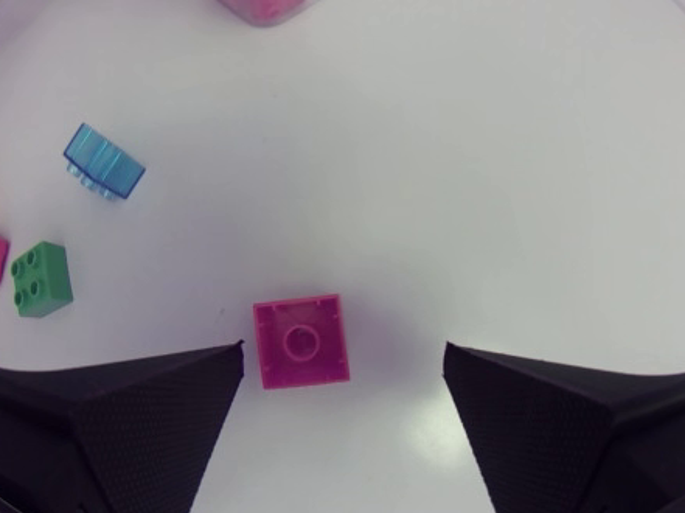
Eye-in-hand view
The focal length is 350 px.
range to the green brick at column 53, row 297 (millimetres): 129
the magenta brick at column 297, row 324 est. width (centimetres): 3.1
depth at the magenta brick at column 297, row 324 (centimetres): 12.7
